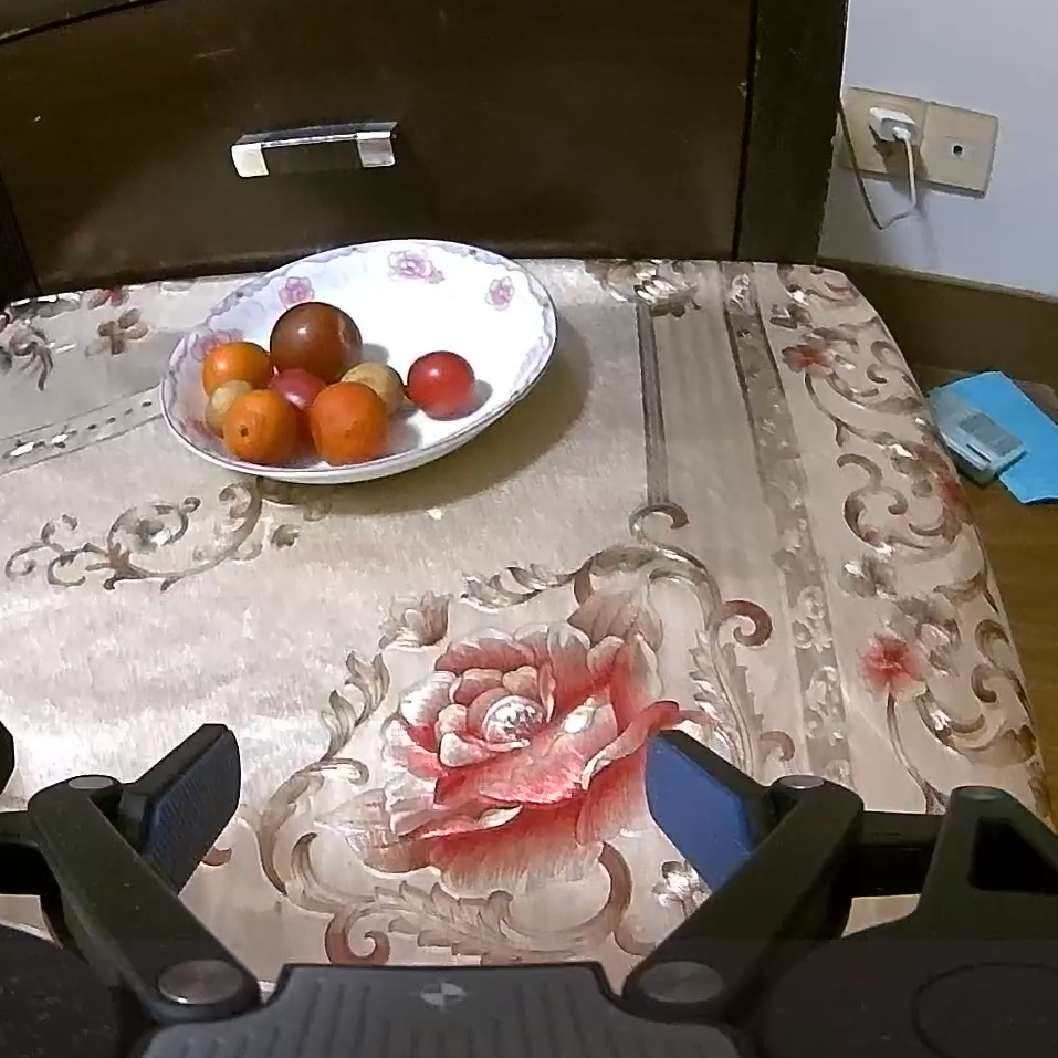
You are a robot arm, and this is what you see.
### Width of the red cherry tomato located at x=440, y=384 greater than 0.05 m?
No.

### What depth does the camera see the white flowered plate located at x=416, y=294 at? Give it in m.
0.411 m.

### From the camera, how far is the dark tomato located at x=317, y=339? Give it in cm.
35.3 cm.

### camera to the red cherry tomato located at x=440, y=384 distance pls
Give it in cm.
33.9 cm.

